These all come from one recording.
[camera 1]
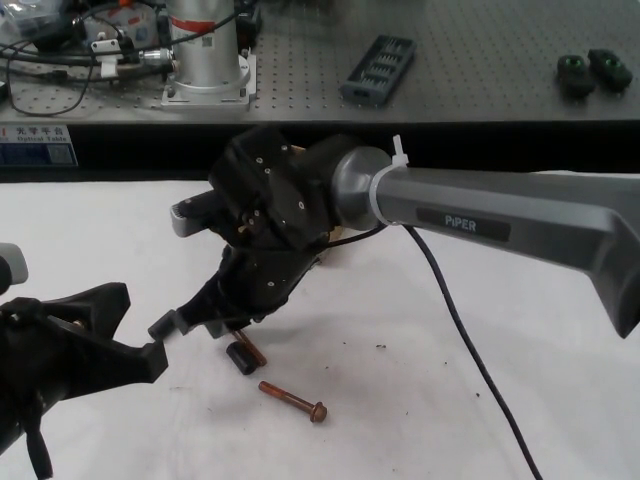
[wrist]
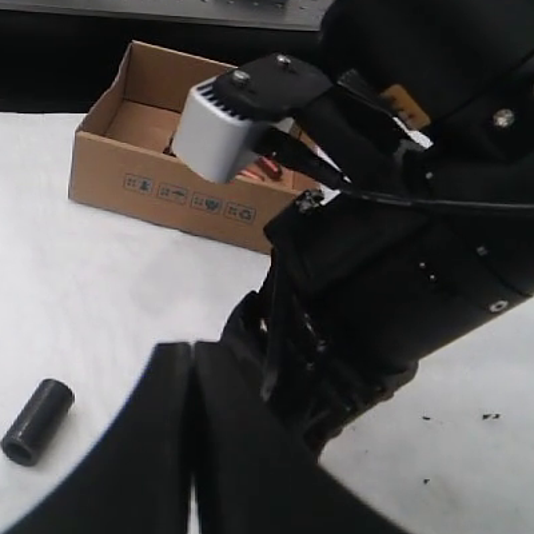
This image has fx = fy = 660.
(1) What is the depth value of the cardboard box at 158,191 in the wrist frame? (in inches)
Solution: The depth is 15.6 in.
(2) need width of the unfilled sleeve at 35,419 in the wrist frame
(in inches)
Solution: 0.7 in
